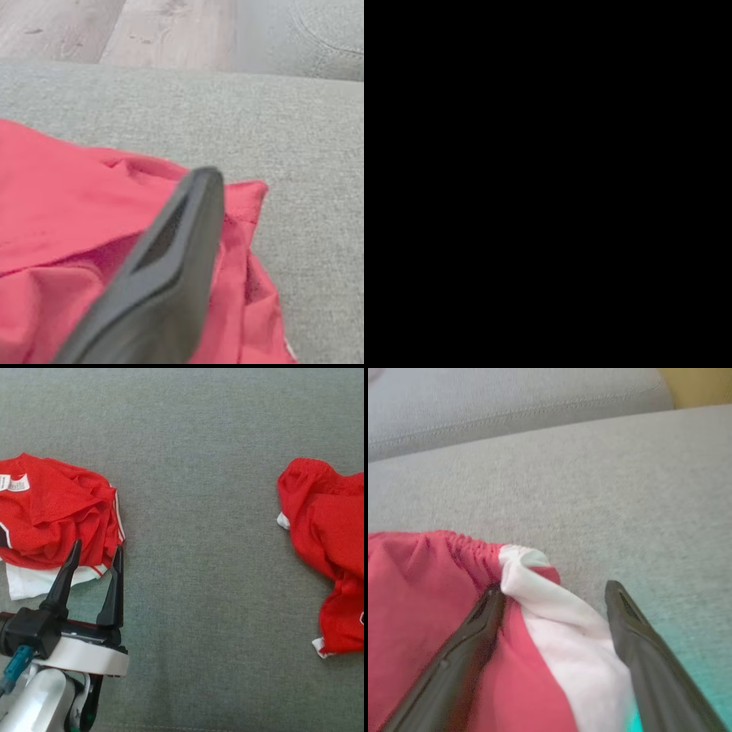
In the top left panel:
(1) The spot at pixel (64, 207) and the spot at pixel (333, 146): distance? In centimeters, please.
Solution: 15.6 centimeters
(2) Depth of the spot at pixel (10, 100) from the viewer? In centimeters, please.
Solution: 36.2 centimeters
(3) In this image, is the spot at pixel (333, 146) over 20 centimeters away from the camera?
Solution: Yes
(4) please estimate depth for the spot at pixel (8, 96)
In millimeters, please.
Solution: 365 millimeters
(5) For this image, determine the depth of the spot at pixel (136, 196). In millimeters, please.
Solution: 213 millimeters
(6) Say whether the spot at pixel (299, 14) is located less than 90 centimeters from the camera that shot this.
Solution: Yes
